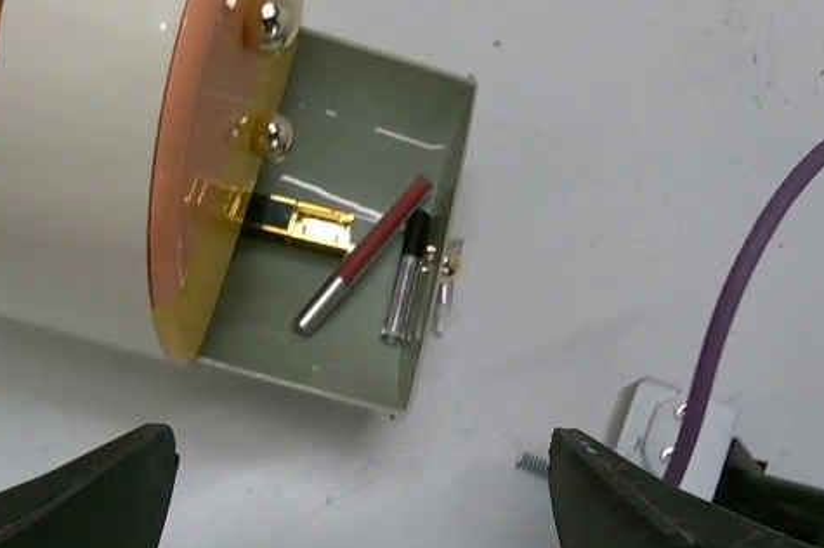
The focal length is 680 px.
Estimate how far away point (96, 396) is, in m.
0.41
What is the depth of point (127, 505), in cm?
12.4
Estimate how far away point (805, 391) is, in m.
0.50
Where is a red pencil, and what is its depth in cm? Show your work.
Pixel: (323, 302)
Edge pixels: (298, 333), (426, 179)
Size in the image = √((426 − 298)² + (333 − 179)²) = 200 px
True size ≈ 13.1 cm
Distance from the camera = focal length × true size ÷ size in the image = 680 × 13.1 ÷ 200 = 44.5 cm
